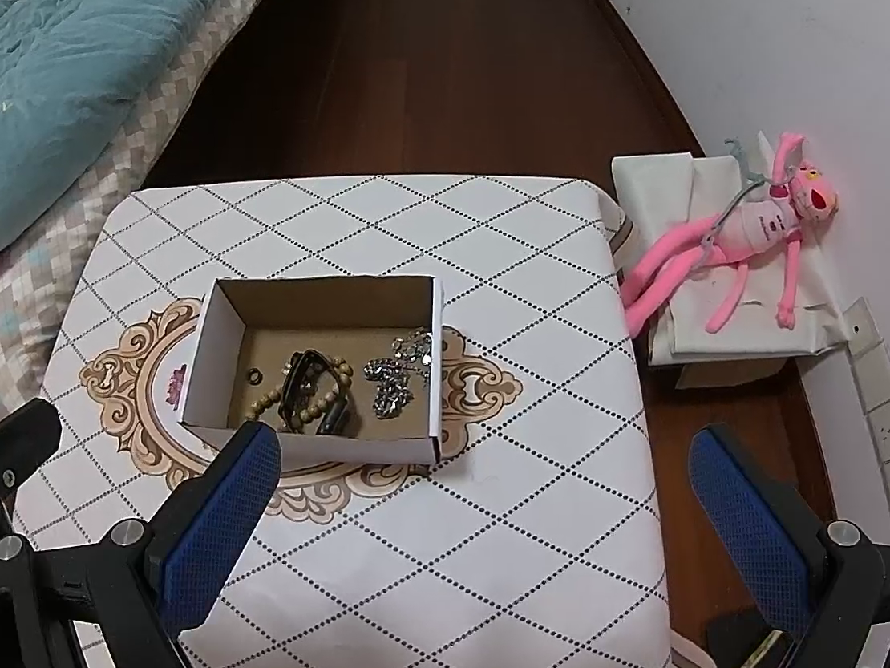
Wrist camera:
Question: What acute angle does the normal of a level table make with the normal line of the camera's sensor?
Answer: Approx. 28 degrees.

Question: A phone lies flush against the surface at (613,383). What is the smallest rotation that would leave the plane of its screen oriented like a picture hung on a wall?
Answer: Approx. 90 degrees.

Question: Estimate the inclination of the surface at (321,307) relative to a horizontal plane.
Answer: Approx. 85 degrees.

